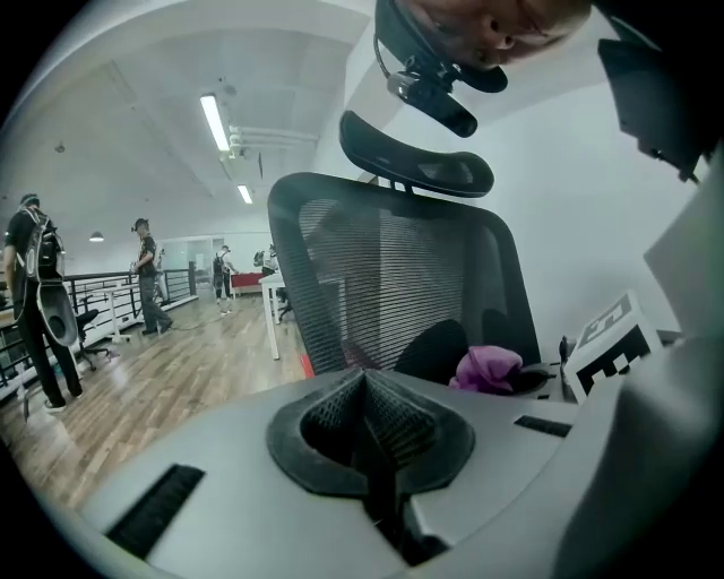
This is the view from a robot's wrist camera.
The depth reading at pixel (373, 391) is 9.0cm.
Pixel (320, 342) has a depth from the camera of 14.8cm.
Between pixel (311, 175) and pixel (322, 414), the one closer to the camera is pixel (322, 414).
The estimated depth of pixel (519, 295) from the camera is 27.8cm.
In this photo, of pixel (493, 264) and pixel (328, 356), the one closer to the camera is pixel (328, 356).
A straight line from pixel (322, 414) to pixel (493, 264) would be 34.6cm long.
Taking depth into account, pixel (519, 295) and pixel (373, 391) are 36.8cm apart.
